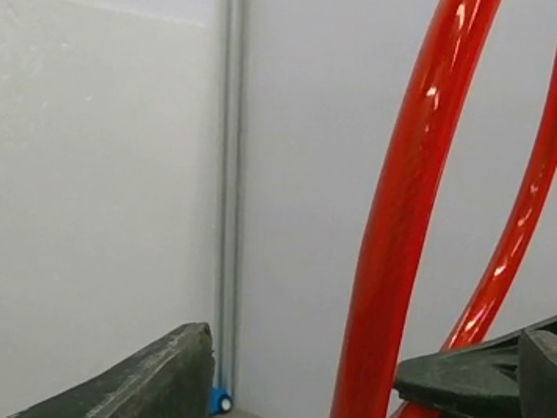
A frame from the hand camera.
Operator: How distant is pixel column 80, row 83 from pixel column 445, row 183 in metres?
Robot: 0.456 m
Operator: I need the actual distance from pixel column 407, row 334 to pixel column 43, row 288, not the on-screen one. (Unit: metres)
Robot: 0.458 m
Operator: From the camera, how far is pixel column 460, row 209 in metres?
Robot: 0.827 m
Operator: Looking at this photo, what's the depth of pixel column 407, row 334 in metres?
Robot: 0.891 m
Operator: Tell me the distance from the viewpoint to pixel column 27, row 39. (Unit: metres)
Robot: 0.799 m
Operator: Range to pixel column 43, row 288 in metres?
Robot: 0.845 m
